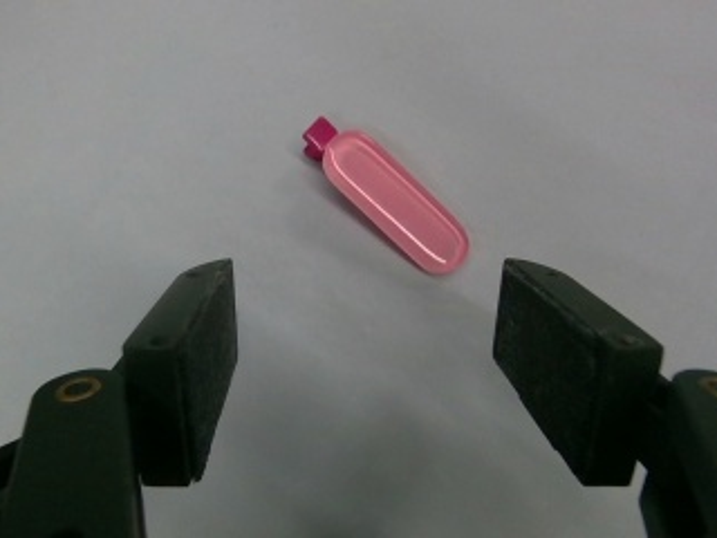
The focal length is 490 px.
### How far off is the pink clip near (395,202) from whoever took this picture (centimetres)? No need to be exact. Write numbers in words.
thirteen centimetres

### I'm wondering how far the pink clip near (395,202) is from pixel (608,101). [centimetres] No need to be exact. Write numbers in words.
seven centimetres

### Give me the depth of pixel (644,272). [centimetres] No need to be exact. Write numbers in words.
thirteen centimetres

### Say the depth of pixel (90,28). [centimetres] No need to be exact. Write numbers in words.
fourteen centimetres

### how far apart pixel (90,28) and pixel (706,162)
[centimetres] No need to be exact. Write numbers in words.
eighteen centimetres

### Is pixel (608,101) in excess of 6.8 centimetres from the lens? Write 1 for yes and 0 for no.
1

